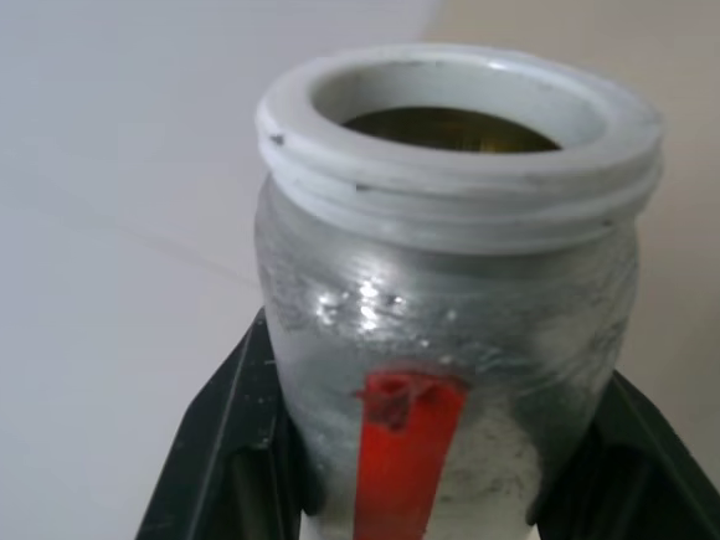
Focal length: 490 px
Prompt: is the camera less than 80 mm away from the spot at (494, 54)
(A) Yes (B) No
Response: A

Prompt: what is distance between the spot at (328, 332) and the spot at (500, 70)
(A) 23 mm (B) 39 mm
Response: B

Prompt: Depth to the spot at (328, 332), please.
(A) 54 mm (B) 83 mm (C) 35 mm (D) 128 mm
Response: A

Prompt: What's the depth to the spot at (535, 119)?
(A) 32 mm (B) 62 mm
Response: B

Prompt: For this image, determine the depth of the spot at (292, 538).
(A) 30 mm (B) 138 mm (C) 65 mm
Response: C

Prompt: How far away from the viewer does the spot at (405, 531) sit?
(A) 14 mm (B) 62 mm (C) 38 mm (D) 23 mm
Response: B

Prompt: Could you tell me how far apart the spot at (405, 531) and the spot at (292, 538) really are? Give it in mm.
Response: 15 mm

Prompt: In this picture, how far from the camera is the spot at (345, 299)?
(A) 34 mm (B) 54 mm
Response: B

